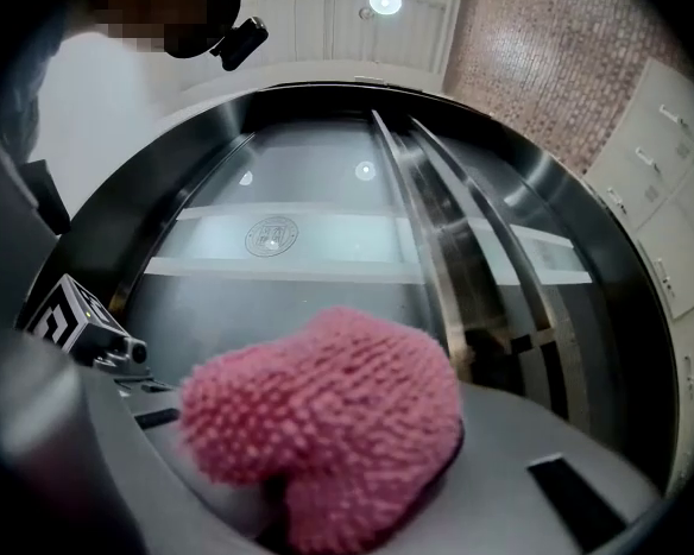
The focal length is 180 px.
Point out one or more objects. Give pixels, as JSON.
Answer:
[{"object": "cloth", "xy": [332, 431]}]

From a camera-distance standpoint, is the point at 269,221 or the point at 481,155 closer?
the point at 269,221

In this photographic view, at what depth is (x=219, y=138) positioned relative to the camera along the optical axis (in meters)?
0.642

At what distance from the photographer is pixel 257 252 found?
1.239 ft

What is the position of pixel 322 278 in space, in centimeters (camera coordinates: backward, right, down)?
(-34.9, -4.8, 0.2)

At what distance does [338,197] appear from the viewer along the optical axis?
0.481 metres

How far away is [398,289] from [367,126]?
1.073 meters

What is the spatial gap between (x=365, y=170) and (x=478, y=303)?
0.544m

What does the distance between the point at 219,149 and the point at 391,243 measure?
96.9 cm

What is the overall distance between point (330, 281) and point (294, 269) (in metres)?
0.081

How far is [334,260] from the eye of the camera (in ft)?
1.215

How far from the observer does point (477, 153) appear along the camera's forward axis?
2.714ft

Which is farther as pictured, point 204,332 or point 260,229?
point 260,229

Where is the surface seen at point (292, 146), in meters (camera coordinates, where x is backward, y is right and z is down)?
(-0.676, -0.248, -0.585)

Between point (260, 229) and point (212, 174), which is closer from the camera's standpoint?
point (260, 229)

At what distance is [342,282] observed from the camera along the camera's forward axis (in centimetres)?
34.6

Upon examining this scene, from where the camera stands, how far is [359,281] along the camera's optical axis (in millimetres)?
348

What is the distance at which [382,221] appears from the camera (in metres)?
0.432
